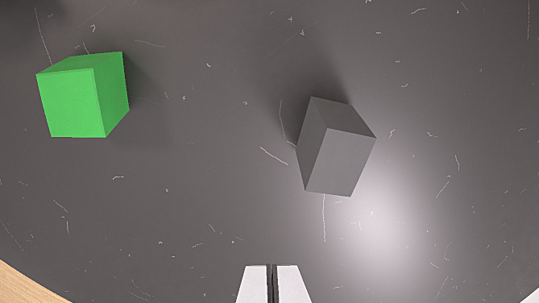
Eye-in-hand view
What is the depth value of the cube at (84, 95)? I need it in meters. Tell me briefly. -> 0.139m from the camera.
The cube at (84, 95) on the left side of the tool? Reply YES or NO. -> YES.
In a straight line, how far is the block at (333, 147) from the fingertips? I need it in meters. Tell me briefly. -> Estimated at 0.074m.
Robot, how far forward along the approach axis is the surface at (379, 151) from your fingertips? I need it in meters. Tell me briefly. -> 0.109m more.
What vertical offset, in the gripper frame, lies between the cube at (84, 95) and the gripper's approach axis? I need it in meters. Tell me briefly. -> Approximately 0.053m up.
